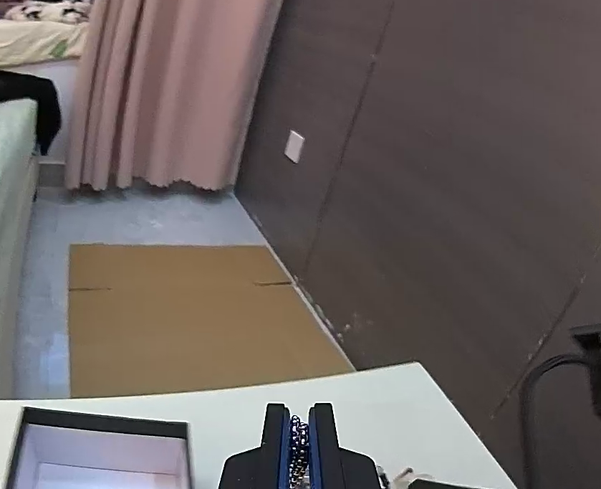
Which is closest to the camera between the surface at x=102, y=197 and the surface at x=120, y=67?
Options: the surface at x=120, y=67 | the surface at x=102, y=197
the surface at x=120, y=67
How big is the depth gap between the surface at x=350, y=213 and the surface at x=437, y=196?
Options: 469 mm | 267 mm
267 mm
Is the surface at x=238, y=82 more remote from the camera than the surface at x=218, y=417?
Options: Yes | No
Yes
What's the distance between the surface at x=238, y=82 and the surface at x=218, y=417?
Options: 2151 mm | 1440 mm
1440 mm
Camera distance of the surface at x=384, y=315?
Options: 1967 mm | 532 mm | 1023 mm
1023 mm
